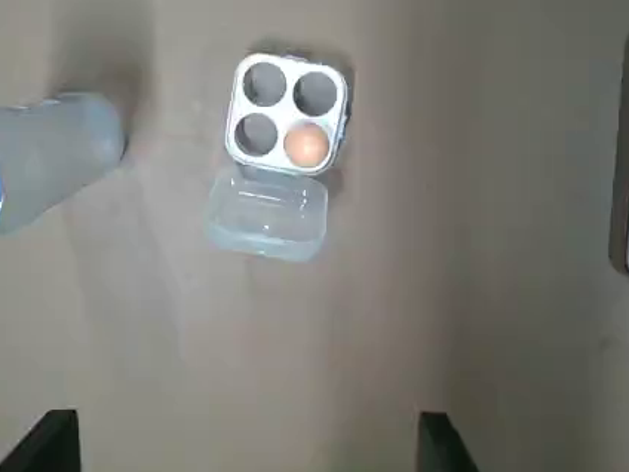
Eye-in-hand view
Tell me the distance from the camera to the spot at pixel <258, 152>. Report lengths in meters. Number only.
0.55
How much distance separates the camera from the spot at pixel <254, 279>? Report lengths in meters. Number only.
0.61
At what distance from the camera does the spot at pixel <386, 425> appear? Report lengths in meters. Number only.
0.67
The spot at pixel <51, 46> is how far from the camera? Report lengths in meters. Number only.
0.54
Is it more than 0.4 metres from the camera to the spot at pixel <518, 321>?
yes
